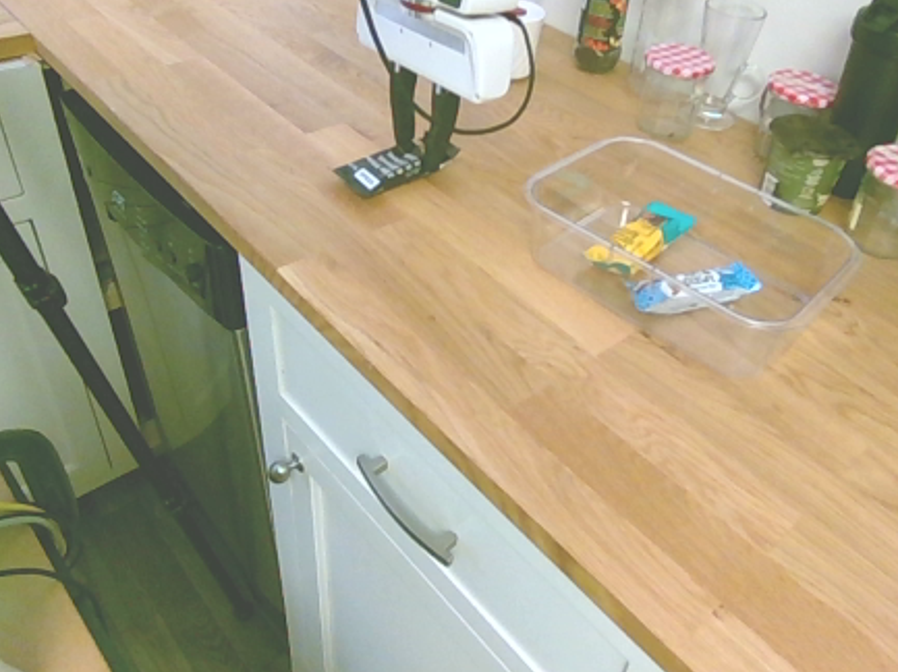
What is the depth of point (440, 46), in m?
0.753
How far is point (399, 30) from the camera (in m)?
0.789
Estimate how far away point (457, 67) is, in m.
0.744
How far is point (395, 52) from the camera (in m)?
0.803
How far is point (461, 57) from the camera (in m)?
0.737
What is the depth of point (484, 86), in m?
0.727
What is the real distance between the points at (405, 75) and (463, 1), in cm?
14.0
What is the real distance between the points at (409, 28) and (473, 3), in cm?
10.9
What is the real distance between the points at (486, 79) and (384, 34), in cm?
14.8
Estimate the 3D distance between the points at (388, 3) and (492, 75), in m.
0.150
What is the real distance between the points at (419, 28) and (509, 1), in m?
0.101
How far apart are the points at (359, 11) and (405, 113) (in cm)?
11.2
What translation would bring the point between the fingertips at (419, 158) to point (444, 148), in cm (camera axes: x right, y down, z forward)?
2.8, -0.7, -2.5
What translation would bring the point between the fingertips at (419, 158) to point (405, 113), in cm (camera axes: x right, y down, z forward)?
-1.3, -4.5, -1.7
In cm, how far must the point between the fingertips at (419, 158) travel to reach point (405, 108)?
5.4
